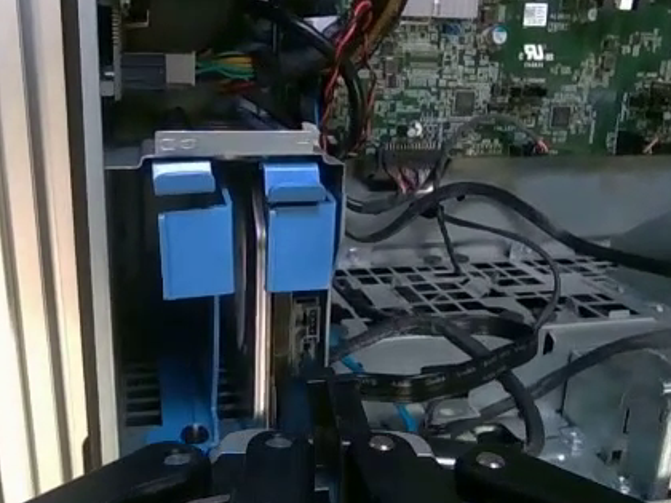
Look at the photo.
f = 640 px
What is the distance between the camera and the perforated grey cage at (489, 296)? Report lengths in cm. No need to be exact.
approximately 32 cm
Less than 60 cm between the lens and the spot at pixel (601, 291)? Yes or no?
yes
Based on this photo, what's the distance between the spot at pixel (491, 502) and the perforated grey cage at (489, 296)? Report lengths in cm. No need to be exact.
approximately 23 cm
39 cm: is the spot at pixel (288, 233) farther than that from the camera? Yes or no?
no
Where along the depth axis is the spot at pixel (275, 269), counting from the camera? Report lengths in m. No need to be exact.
approximately 0.18 m
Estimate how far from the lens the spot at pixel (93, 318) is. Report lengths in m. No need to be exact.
approximately 0.16 m
